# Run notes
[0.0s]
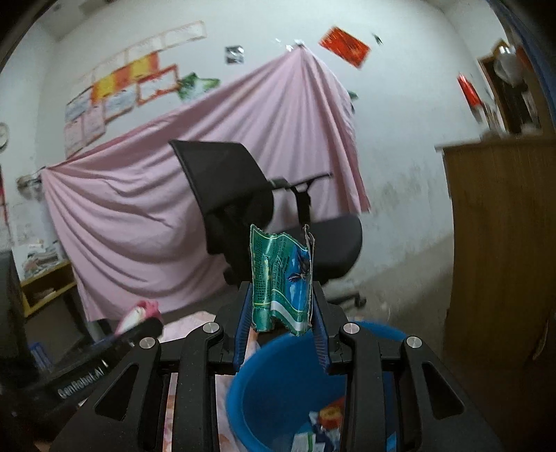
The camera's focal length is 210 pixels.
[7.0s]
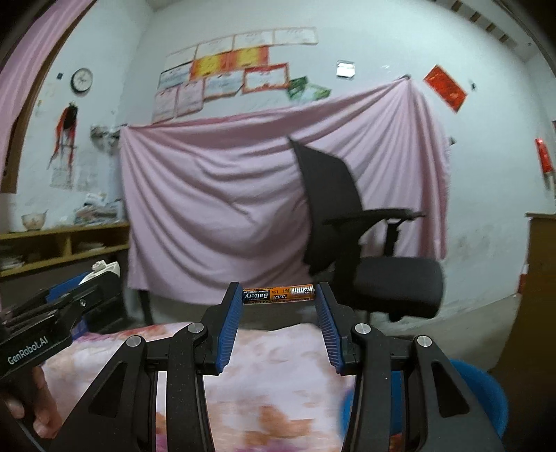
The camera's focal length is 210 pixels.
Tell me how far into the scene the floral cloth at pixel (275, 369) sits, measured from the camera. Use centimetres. It's about 23.6cm away.
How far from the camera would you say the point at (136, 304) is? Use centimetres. It's 123.7cm away.
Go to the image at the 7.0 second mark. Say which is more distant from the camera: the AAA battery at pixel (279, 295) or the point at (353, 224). The point at (353, 224) is the farther one.
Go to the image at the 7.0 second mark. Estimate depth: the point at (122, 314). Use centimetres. Around 121.2cm.
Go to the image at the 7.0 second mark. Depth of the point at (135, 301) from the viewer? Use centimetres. It's about 123.7cm away.
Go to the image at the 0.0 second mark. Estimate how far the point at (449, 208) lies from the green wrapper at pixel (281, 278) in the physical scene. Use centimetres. Looks like 187.3cm.
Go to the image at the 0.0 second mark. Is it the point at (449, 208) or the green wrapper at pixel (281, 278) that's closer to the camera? The green wrapper at pixel (281, 278) sits closer.
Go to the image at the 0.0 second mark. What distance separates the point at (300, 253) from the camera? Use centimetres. 11.2cm or so.
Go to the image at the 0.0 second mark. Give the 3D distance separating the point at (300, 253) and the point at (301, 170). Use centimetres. It comes to 102.8cm.
